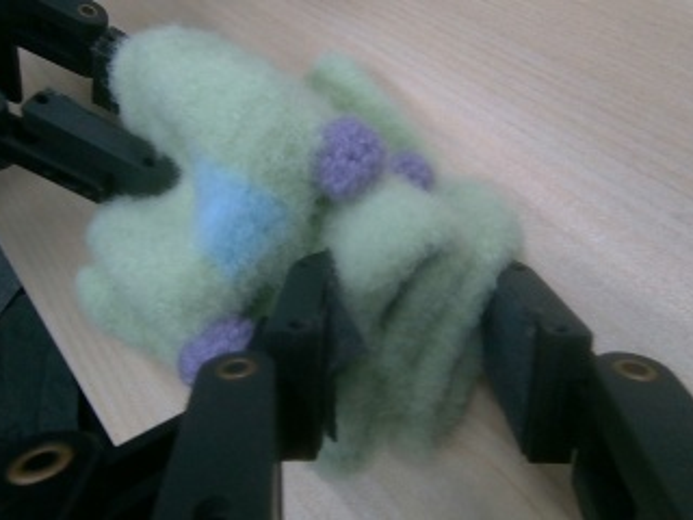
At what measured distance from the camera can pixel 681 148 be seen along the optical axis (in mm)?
105

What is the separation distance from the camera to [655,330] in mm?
97

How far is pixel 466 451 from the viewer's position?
0.10 metres

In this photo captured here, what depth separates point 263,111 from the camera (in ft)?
0.29

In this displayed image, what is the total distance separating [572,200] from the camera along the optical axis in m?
0.11

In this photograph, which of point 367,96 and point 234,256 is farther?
point 367,96

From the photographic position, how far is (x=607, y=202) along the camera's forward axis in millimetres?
108

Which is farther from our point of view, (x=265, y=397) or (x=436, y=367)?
(x=436, y=367)

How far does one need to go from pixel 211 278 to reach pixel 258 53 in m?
0.11

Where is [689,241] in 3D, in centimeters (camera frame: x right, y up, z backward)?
(7.5, 0.4, -9.9)

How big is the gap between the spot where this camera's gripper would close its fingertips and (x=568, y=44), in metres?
0.08

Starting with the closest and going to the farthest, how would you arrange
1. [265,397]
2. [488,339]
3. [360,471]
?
[265,397]
[488,339]
[360,471]

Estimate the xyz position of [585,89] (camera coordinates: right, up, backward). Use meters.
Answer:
(0.062, 0.044, -0.118)

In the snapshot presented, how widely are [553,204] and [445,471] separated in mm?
68

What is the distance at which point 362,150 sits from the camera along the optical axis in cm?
9.1

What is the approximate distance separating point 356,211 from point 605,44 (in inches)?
3.36

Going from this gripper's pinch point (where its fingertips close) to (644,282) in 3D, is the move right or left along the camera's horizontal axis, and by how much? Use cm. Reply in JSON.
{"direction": "right", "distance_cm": 5.3}

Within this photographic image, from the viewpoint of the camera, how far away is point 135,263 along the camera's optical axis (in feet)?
0.32

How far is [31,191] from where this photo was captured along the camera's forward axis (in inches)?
7.57

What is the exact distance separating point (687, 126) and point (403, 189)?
0.07 m

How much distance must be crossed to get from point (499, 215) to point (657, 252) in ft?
0.12

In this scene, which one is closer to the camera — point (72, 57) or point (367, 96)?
point (367, 96)

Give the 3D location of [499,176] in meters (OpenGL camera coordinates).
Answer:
(0.040, 0.022, -0.120)

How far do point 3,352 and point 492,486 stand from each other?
1.040 ft

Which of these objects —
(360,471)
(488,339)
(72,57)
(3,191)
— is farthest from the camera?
(3,191)

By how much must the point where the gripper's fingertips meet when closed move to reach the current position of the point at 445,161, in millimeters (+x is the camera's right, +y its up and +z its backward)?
(14, 33, -16)

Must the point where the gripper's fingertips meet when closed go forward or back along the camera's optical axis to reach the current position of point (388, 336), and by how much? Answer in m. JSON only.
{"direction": "back", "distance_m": 0.023}
